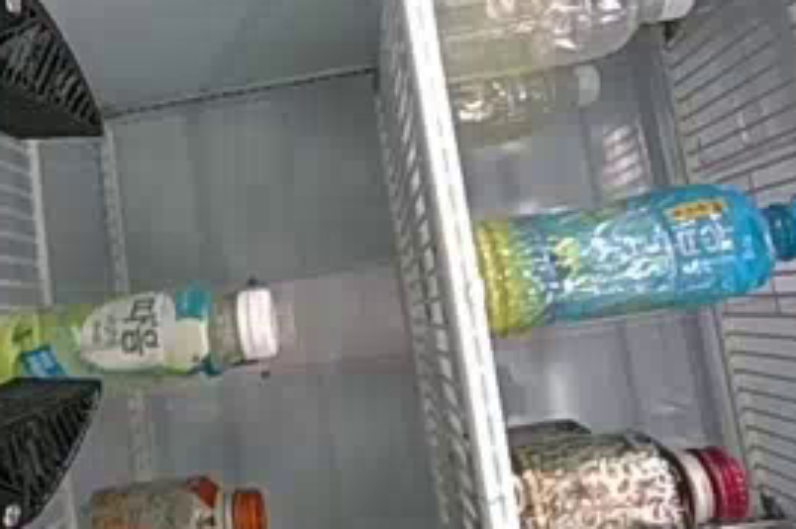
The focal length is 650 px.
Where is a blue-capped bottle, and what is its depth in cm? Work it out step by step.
Position in the image: (678, 248)
Endpoints: (651, 194), (669, 309)
Apparent span = √((669 - 651)² + (309 - 194)²) = 116 px
Real span ≈ 6.2 cm
Depth = focal length · real span / apparent span = 650 · 6.2 / 116 = 34.7 cm
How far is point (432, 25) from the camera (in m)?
0.298
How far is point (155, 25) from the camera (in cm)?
48.1
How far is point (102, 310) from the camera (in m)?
0.367
